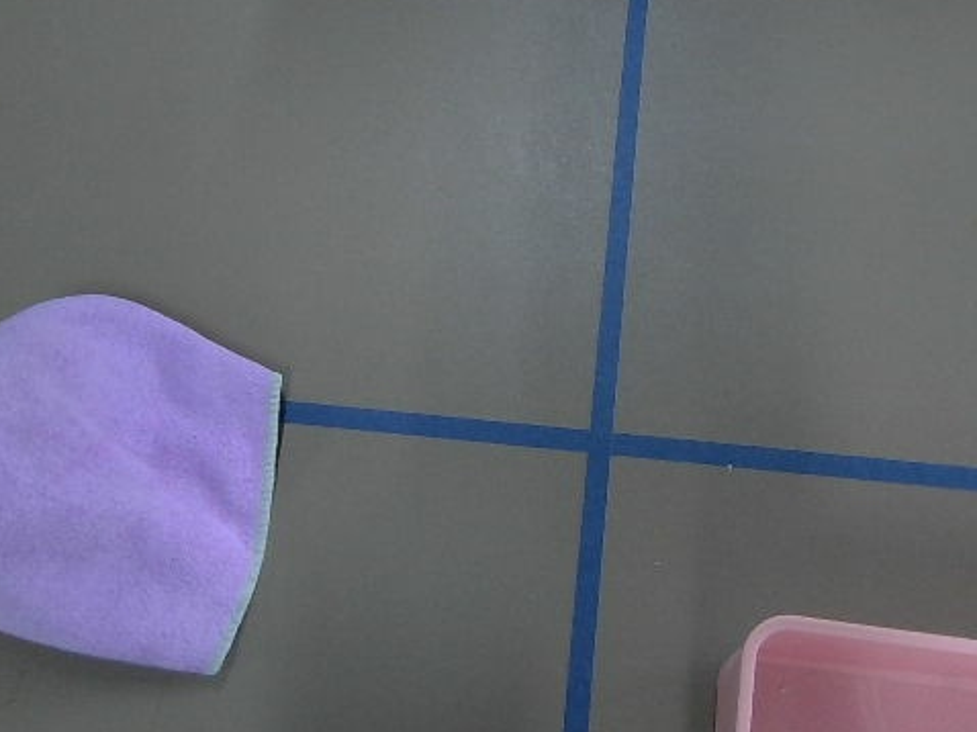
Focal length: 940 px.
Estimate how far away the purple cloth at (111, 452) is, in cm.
39.0
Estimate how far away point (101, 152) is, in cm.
47.5
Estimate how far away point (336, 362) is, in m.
0.434
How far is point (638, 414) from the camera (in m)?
0.421
